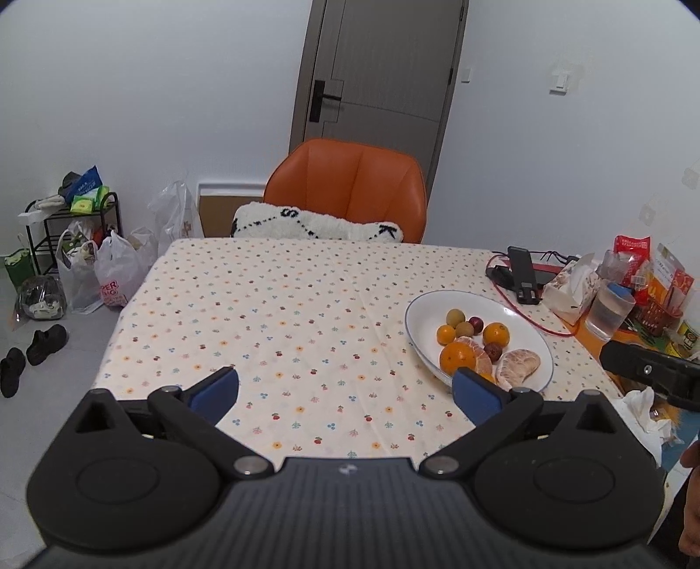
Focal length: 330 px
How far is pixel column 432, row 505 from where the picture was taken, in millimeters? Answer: Looks like 47 mm.
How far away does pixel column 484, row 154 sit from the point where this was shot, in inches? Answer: Estimated at 55.9 in.
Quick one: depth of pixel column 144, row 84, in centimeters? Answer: I'd estimate 120.9 cm.
